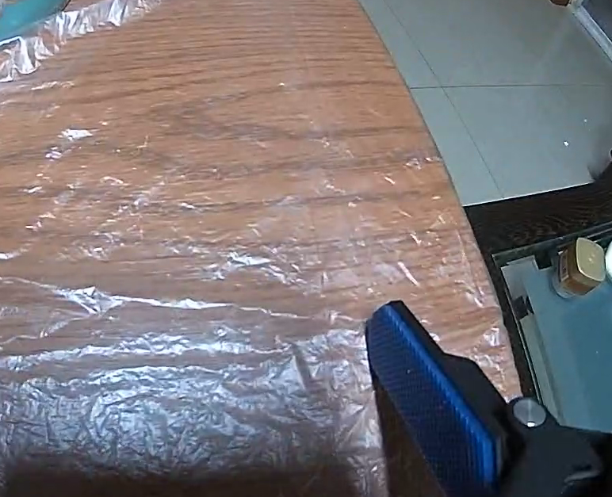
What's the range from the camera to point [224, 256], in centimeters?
The camera sees point [224, 256] at a depth of 12.6 centimeters.
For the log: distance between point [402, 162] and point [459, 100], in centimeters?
Going straight from point [402, 162] to point [459, 100] covers 137.2 centimeters.
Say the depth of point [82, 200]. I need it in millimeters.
Along the camera's viewing axis, point [82, 200] is 123 millimeters out.
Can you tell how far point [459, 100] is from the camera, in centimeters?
The estimated depth of point [459, 100] from the camera is 138.8 centimeters.
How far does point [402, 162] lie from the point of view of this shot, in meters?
In this image, the depth of point [402, 162] is roughly 0.155 meters.
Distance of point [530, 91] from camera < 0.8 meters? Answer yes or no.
no
